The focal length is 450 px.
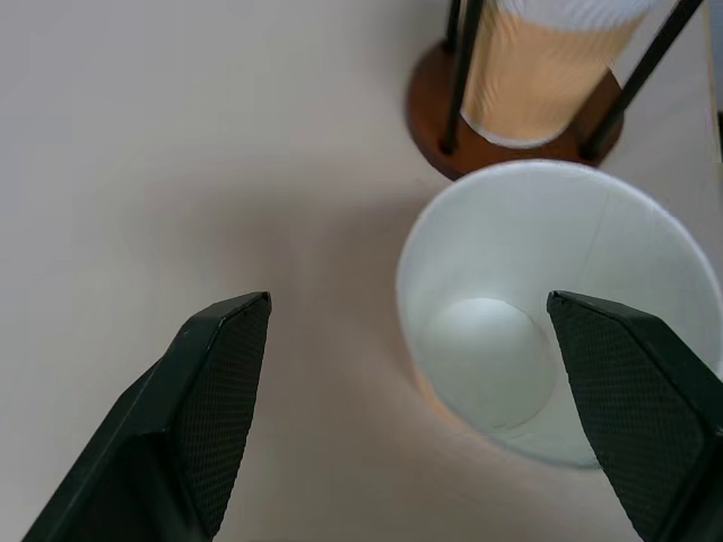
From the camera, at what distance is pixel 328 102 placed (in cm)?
22.8

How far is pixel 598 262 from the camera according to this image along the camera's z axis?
0.430 feet

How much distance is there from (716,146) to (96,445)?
0.860 feet

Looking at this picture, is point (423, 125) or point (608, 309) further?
point (423, 125)

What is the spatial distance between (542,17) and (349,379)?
142 mm

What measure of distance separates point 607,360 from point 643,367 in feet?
0.035

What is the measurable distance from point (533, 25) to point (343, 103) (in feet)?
0.345

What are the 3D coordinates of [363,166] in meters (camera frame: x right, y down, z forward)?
(0.001, -0.051, 0.213)

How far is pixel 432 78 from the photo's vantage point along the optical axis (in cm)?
22.0

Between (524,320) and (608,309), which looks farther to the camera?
(524,320)

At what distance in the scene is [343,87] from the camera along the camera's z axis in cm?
23.1

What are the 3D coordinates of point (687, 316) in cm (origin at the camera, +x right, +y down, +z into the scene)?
(7.6, 1.0, 10.3)

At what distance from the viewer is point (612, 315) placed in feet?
0.262

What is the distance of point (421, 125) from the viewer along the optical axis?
21.1 centimetres

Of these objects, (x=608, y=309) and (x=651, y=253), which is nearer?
(x=608, y=309)

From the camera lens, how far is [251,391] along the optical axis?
0.293 feet

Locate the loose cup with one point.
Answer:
(532, 373)

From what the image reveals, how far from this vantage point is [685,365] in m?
0.066
